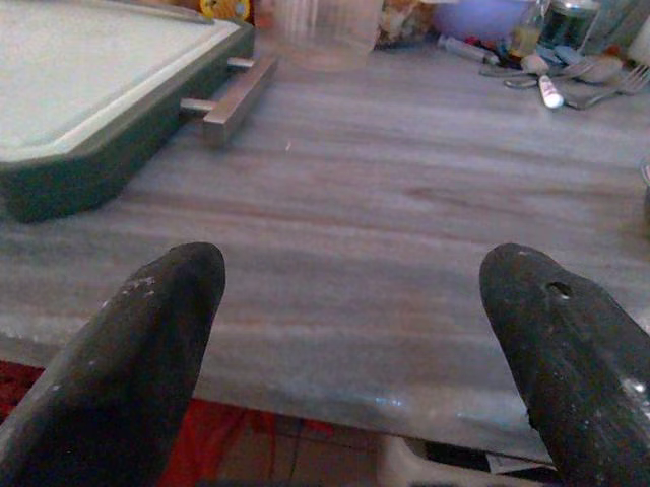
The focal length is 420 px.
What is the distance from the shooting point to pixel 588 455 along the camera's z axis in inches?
2.38

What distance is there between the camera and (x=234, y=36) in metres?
0.311

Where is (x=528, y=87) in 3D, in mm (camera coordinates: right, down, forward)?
(180, -139, 371)

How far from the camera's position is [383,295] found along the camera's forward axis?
5.60 inches

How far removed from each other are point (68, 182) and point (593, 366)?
0.161 meters

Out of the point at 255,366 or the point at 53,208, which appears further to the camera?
the point at 53,208

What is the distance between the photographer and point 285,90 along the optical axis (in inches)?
11.11

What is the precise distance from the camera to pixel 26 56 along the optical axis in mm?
214

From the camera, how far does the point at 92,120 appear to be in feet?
0.552

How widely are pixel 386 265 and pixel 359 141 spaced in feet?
0.340

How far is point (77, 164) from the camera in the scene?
0.476 feet

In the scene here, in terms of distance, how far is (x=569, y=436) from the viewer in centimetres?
6.4

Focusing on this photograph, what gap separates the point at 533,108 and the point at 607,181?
0.115 meters

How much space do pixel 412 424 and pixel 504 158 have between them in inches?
7.16

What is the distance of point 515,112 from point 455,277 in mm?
216

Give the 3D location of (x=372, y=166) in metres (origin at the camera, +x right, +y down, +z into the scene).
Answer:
(0.022, -0.039, 0.213)

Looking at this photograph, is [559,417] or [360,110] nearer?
[559,417]

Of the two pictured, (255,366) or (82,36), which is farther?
(82,36)

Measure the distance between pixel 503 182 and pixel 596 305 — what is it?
165 millimetres

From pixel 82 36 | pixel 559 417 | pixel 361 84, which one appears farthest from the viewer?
pixel 361 84

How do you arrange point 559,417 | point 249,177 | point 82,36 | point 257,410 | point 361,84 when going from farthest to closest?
1. point 361,84
2. point 82,36
3. point 249,177
4. point 257,410
5. point 559,417

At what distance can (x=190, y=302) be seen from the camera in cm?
8.0

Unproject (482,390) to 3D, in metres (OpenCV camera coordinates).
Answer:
(0.044, 0.043, 0.119)
